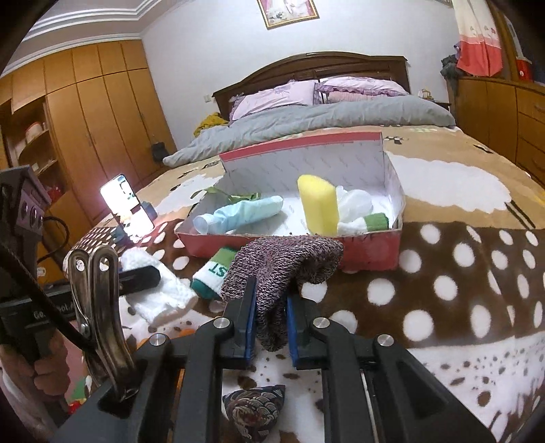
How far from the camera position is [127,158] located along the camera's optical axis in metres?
1.897

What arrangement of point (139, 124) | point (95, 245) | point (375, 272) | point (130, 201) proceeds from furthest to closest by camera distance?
point (139, 124), point (95, 245), point (130, 201), point (375, 272)

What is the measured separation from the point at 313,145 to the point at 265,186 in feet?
0.398

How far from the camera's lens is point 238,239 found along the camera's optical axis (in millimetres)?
222

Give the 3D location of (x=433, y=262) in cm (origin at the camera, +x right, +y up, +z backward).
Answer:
(16.2, -3.4, -16.4)

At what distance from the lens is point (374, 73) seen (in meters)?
1.429

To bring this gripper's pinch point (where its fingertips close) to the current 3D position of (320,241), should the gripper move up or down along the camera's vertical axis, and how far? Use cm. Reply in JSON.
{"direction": "up", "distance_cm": 2.9}

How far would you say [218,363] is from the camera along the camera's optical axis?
0.059 meters

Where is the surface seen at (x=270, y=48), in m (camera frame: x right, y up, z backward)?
(-0.021, 1.882, -1.582)

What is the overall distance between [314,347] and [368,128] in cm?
87.6

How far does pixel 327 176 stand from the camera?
31.8cm

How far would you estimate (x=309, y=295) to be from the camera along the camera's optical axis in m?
0.192

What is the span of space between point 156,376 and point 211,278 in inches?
6.19

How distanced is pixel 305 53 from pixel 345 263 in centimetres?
223.3

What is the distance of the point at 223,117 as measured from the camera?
2.196m

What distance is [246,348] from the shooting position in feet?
0.218

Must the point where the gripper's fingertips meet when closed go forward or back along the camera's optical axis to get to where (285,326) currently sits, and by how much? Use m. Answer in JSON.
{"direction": "back", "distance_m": 0.022}

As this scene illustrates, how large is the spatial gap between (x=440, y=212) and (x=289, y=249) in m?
0.238

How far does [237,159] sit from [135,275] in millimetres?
271

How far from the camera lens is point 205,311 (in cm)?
20.6

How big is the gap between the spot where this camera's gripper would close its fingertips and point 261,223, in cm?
18.2

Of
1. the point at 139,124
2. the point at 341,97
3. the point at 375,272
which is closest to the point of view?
the point at 375,272

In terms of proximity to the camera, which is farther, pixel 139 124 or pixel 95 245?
pixel 139 124

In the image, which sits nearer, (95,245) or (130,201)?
(130,201)

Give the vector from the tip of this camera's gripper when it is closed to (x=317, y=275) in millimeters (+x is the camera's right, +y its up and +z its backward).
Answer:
(24, 10, 13)

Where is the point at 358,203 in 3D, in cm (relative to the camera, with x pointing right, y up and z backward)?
(10.1, 3.0, -23.3)

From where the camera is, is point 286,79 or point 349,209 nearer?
point 349,209
